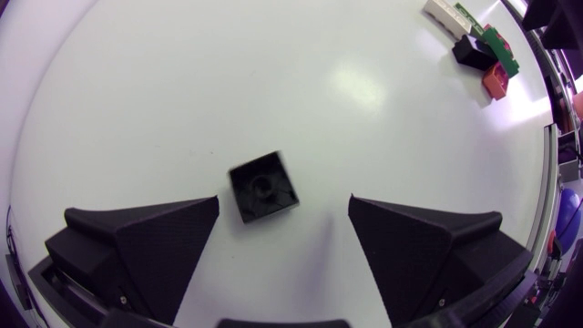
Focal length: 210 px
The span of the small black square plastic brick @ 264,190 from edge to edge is 3.1cm.
